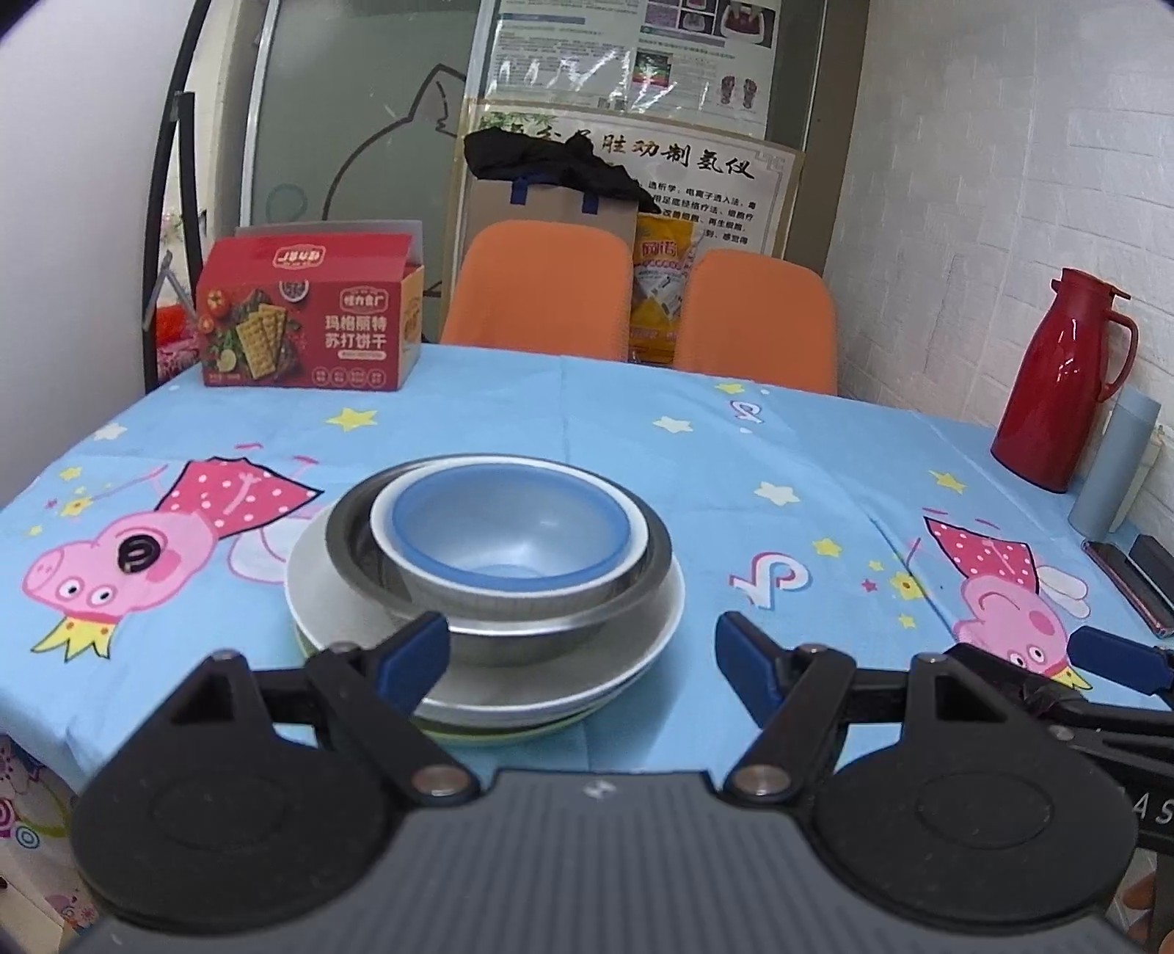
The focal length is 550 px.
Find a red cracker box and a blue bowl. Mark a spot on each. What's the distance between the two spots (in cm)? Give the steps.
Red cracker box: at (315, 310), depth: about 44.6 cm
Blue bowl: at (503, 528), depth: about 27.2 cm
Gap in the image plane: about 29.2 cm
Depth gap = 44.6 - 27.2 = 17.4 cm
Total distance = sqrt(gap in the image plane^2 + depth gap^2) = sqrt(29.2^2 + 17.4^2) = 34.0 cm
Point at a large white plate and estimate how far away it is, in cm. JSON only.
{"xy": [478, 697], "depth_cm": 17.0}
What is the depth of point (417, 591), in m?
0.182
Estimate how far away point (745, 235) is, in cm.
142.8
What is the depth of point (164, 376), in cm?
107.4
